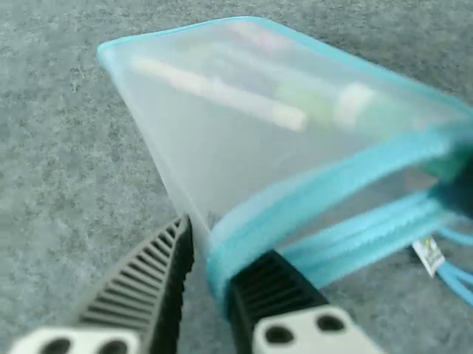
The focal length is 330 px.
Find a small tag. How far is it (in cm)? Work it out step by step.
Position in the image: (431, 256)
Opposite edges: (421, 260), (440, 249)
Apparent size = √((440 - 421)² + (260 - 249)²) = 22 px
Real size ≈ 1.2 cm
Distance from the camera = focal length · real size / apparent size = 330 · 1.2 / 22 = 18.0 cm
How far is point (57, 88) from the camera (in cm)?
23.8
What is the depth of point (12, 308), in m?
0.166
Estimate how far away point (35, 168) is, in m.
0.204
